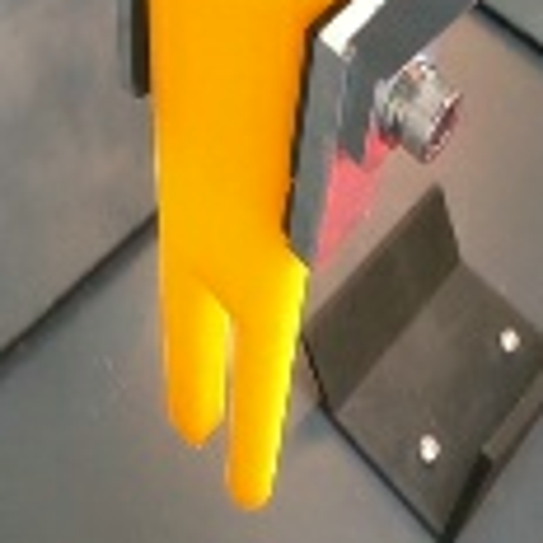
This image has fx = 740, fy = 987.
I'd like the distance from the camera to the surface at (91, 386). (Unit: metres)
0.408
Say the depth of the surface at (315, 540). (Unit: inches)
14.8
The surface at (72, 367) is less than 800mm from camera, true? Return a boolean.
true
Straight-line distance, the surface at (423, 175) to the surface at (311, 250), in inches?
15.0
